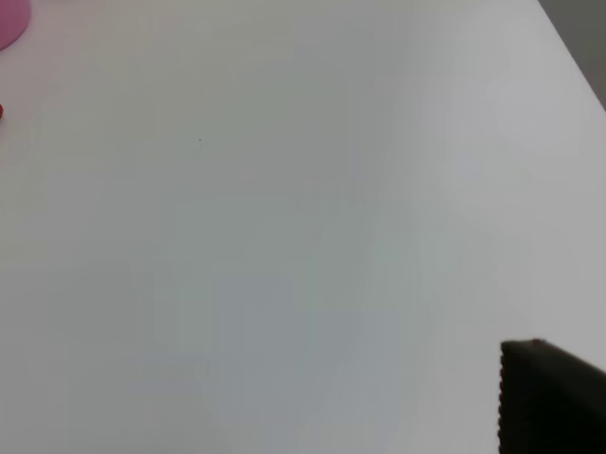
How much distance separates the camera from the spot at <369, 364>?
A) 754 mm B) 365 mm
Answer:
B
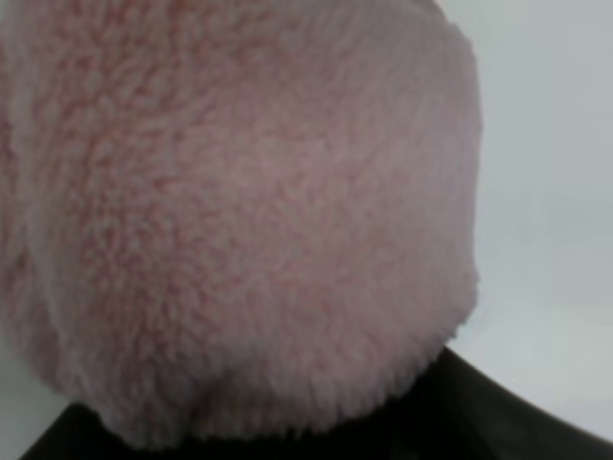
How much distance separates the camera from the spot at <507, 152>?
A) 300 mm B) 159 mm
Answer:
B
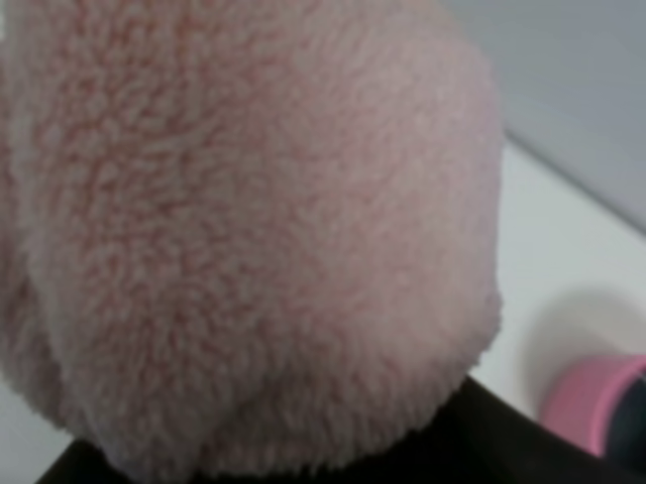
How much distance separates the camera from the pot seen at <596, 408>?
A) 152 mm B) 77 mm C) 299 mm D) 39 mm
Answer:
C
